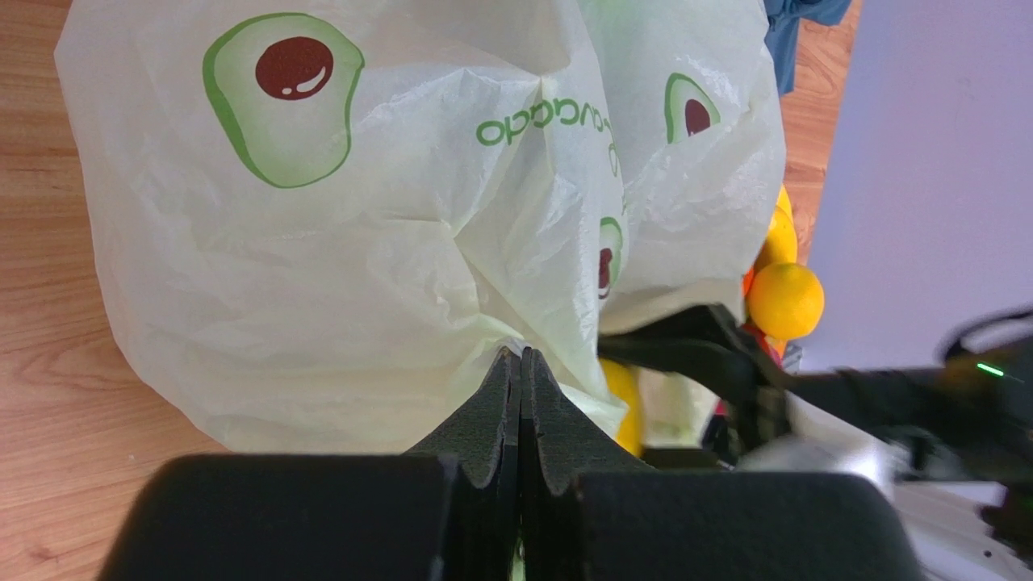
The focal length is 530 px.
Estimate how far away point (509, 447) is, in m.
0.085
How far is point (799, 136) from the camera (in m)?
0.667
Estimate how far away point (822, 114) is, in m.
0.703
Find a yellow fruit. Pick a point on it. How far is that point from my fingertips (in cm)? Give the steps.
Where the fingertips would meet: at (521, 362), depth ~ 14.9 cm
Yellow fruit: at (787, 295), depth ~ 48.0 cm
Forward = object depth - fingertip depth = 48.0 - 14.9 = 33.1 cm
Right of the fingertips ~ 24.3 cm
Down from the fingertips ~ -1.9 cm
Straight-line distance = sqrt(forward**2 + right**2 + down**2) = sqrt(33.1**2 + 24.3**2 + (-1.9)**2) = 41.1 cm
